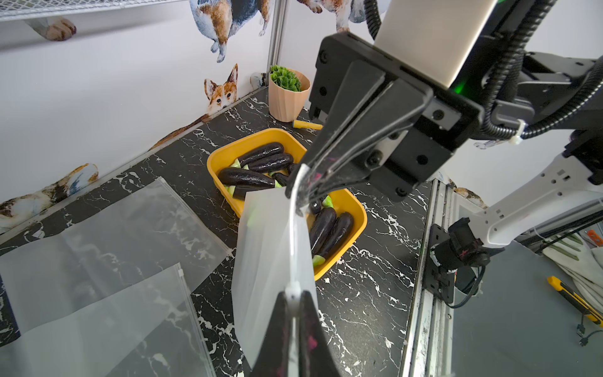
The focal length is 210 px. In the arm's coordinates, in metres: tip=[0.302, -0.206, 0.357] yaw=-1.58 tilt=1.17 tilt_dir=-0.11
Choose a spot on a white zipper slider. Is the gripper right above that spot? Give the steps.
White zipper slider: pixel (293, 292)
Going straight down, the gripper lands at: (248, 350)
Gap right in the image ≈ -0.005 m (measured in the arm's xy plane; from this camera angle, the point appears right of the landing spot)
Gap up in the image ≈ 0.000 m
Image right, in the arm's axes = (cos(yaw), sin(yaw)) = (cos(-1.58), sin(-1.58)) = (-0.009, -1.000)
Image up, in the arm's axes = (-sin(yaw), cos(yaw)) = (1.000, -0.009)
Move = gap right · image right + gap up · image up = -0.005 · (-0.009, -1.000) + 0.000 · (1.000, -0.009) = (0.000, 0.005) m
Target = tip + move = (0.302, -0.206) + (0.000, 0.005) = (0.302, -0.201) m
Distance to move = √(0.000² + 0.005²) = 0.005 m
Lined up (within 0.02 m)? 0.005 < 0.02, so yes
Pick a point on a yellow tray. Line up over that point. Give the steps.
Yellow tray: pixel (359, 225)
Going straight down, the gripper lands at: (248, 350)
Gap right in the image ≈ 0.222 m
Gap up in the image ≈ 0.218 m
Image right, in the arm's axes = (cos(yaw), sin(yaw)) = (cos(-1.58), sin(-1.58)) = (-0.009, -1.000)
Image up, in the arm's axes = (-sin(yaw), cos(yaw)) = (1.000, -0.009)
Move = gap right · image right + gap up · image up = 0.222 · (-0.009, -1.000) + 0.218 · (1.000, -0.009) = (0.216, -0.224) m
Target = tip + move = (0.302, -0.206) + (0.216, -0.224) = (0.518, -0.430) m
Distance to move = √(0.216² + (-0.224)²) = 0.311 m
Lined up before moving (within 0.02 m)? 0.311 ≥ 0.02, so no
